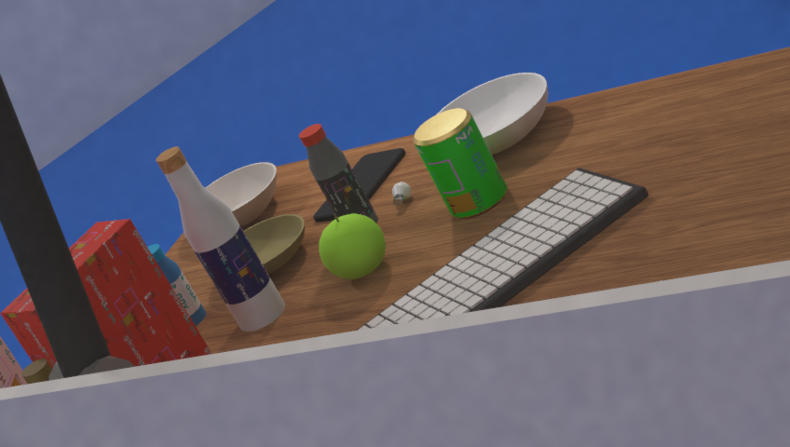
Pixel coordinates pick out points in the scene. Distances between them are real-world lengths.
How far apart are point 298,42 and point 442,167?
11.866ft

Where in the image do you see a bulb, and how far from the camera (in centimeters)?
(401, 193), 220.1 centimeters

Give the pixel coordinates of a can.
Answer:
(460,163)

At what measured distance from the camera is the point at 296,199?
2.380 metres

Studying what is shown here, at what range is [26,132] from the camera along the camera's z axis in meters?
5.680

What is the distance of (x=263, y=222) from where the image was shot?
2.286 m

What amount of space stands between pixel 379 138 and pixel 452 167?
2591 millimetres

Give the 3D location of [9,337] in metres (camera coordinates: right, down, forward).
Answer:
(-0.989, 0.293, 4.635)

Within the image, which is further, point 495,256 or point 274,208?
point 274,208

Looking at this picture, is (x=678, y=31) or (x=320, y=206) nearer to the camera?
(x=320, y=206)

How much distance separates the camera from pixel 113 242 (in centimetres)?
197.3

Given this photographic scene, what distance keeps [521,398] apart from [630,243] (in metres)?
0.475

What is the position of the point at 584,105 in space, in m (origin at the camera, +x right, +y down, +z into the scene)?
(0.233, -0.145, 2.215)

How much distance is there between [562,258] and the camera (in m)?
1.901

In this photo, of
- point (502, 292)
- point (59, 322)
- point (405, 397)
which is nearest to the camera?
point (405, 397)

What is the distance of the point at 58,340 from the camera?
172.9 centimetres

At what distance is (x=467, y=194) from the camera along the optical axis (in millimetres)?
2071

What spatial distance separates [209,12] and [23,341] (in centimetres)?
414.4

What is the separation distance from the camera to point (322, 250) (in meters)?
2.067
